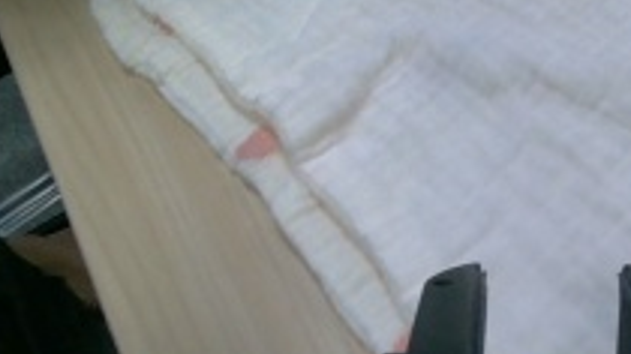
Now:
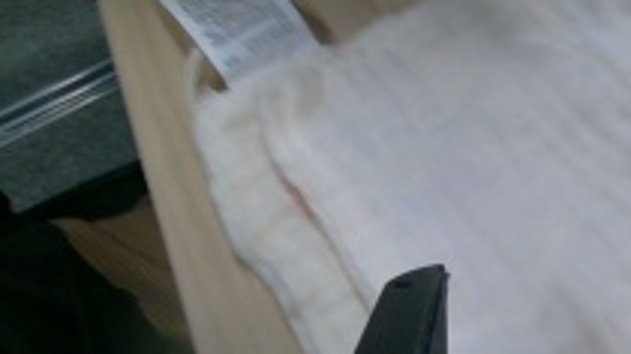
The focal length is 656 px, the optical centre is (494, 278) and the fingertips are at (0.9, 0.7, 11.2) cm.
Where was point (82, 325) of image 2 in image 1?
[19, 301]
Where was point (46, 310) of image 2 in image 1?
out of view
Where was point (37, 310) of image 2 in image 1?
out of view
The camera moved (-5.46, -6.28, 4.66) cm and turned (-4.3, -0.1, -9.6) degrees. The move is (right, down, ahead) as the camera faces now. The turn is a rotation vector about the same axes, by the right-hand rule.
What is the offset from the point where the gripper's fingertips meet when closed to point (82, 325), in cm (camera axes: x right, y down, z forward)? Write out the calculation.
Same point in image 1: (19, 301)
Lens distortion: small
With the camera's turn undone = (19, 301) rotated by (4.3, 0.1, 9.6) degrees = (25, 172)
Disparity in y = 172 − 325 = -153 px
Pixels from centre = 172 − 278 = -106 px
Depth = (focal length × move down − pixels from centre × move ahead) ÷ disparity = (656 × (-6.28) − (-106) × 4.66) ÷ (-153) = (-4119.68 − (-493.96)) ÷ (-153) = -3625.72 ÷ (-153) = 23.7 cm
Right of the camera = (x − centre x) × depth ÷ focal length = (82 − 494) × 23.7 ÷ 656 = -14.9 cm
Down from the camera = (y − centre y) × depth ÷ focal length = (325 − 278) × 23.7 ÷ 656 = 1.7 cm
From the fingertips = (right, down, depth) − fingertips = (-14.9, 1.7, 23.7) − (0.9, 0.7, 11.2) = (-15.8, 1.0, 12.5) cm
Between the fingers? no
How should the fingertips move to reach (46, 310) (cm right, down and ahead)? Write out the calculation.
Same point in image 1: out of view, so can't triangulate
Depth ≈ 24.2 cm
Right of the camera ≈ -16.7 cm
Down from the camera ≈ 1.2 cm
From the fingertips = (right, down, depth) − fingertips = (-16.7, 1.2, 24.2) − (0.9, 0.7, 11.2) = (-17.6, 0.5, 13.0) cm
Between the fingers? no
